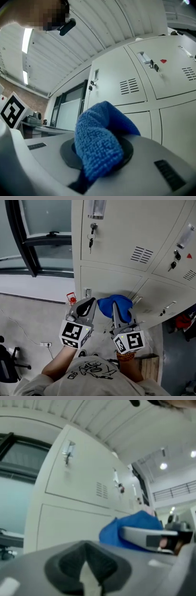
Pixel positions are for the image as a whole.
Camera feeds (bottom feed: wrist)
**what depth is the point at (118,536) at
(Unit: inches)**
approx. 5 in

**what depth is the cloth at (140,519) at
(Unit: inches)**
approx. 5 in

**what depth is the point at (96,492) at
(Unit: inches)**
approx. 11 in

**what depth is the point at (117,452) at
(Unit: inches)**
approx. 66 in

**what depth is the point at (99,474) at
(Unit: inches)**
approx. 13 in

**what depth is the point at (44,447) at
(Unit: inches)**
approx. 37 in

**How far away does the point at (150,496) sit from the point where this was shot, in inches?**
approx. 208 in

